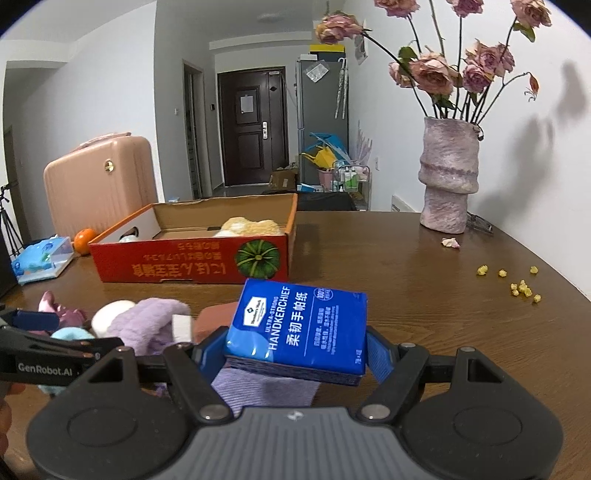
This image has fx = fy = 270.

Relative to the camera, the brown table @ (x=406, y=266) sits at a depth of sixteen inches.
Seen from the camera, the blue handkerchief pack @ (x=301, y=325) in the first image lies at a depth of five inches.
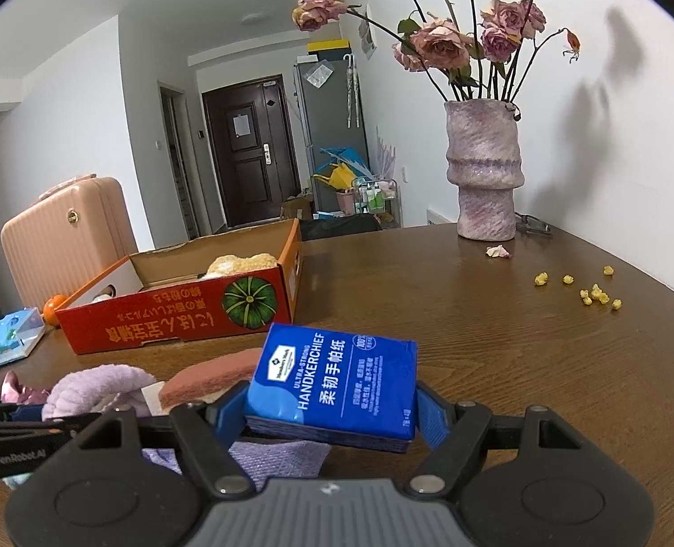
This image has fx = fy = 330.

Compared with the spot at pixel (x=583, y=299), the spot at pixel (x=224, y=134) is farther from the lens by one hundred fifty-seven inches.
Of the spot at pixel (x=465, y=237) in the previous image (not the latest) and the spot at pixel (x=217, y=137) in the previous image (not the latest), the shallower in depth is the spot at pixel (x=465, y=237) in the previous image (not the latest).
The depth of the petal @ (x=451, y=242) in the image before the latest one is eighteen inches.
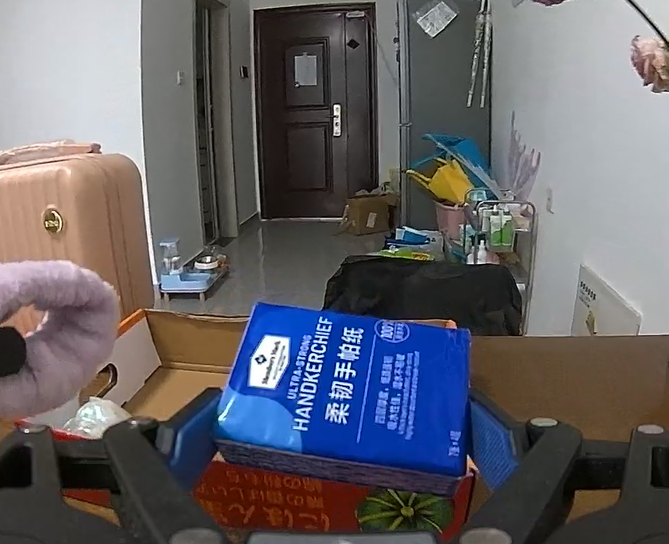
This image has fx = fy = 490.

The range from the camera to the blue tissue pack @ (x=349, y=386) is five inches.
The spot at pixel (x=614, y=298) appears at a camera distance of forty-four inches.
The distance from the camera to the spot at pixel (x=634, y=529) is two inches.
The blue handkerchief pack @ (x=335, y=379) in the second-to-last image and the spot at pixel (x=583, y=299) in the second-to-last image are thirteen inches apart.
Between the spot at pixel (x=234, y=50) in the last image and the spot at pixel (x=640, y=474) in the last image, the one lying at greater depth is the spot at pixel (x=234, y=50) in the last image.
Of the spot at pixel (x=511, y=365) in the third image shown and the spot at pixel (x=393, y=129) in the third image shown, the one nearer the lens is the spot at pixel (x=511, y=365) in the third image shown.
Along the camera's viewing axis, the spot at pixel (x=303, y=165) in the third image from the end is one hundred fifteen inches out.
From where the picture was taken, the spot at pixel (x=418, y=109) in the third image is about one hundred eleven inches away.
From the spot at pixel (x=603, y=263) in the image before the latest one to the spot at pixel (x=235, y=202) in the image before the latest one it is one hundred eighty-nine inches.
